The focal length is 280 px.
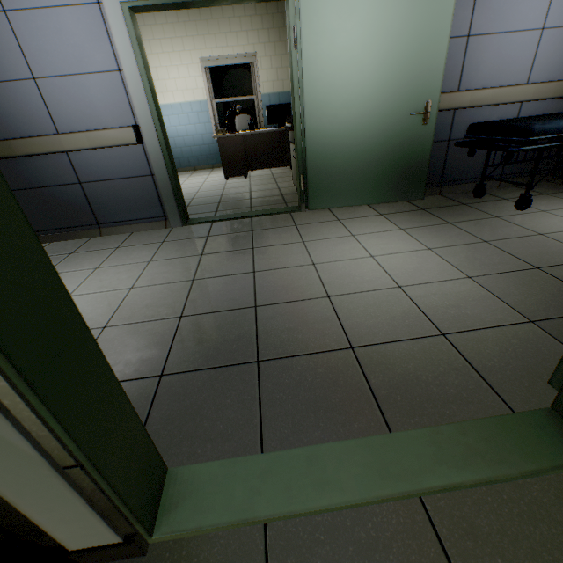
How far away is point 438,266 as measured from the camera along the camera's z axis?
7.02ft

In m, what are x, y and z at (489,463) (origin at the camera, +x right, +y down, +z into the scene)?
(0.70, 0.61, 0.94)

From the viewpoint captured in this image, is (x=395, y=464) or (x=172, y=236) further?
(x=172, y=236)

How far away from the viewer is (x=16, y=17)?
2.51 metres

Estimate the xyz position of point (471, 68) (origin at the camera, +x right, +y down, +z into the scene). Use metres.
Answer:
(2.08, -2.33, 3.07)

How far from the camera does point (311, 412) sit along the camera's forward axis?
120 centimetres

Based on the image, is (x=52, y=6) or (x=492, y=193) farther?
(x=492, y=193)

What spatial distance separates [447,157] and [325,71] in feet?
6.04

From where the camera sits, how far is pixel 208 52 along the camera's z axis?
21.8 ft

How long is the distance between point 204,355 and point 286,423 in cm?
61

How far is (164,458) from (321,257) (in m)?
1.82

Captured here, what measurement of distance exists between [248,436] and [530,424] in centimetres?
106

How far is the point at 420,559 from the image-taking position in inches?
30.8

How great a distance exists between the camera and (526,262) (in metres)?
2.07

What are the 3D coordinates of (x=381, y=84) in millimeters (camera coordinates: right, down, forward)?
(1031, -2030, 2906)

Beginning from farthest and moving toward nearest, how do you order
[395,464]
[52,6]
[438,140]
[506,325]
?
[438,140] → [52,6] → [506,325] → [395,464]

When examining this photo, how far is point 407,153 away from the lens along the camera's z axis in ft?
10.6

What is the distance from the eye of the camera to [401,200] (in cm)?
351

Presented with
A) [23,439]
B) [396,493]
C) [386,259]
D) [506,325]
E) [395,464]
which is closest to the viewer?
[23,439]

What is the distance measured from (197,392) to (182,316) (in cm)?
68

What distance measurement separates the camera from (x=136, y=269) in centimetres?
259

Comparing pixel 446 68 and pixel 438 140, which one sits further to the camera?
pixel 438 140

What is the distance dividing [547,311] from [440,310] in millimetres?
560
